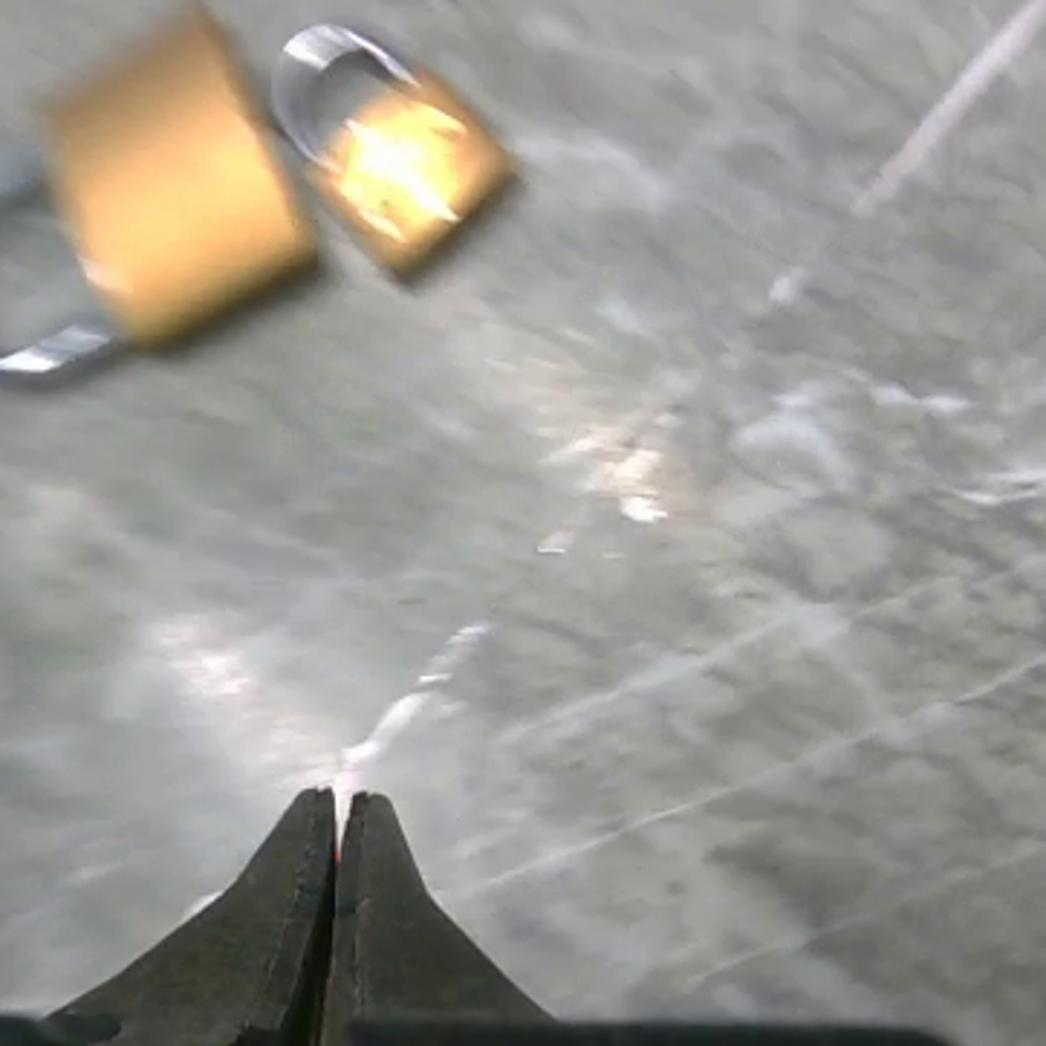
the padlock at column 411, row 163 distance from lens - 25 centimeters
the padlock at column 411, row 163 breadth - 4 centimeters
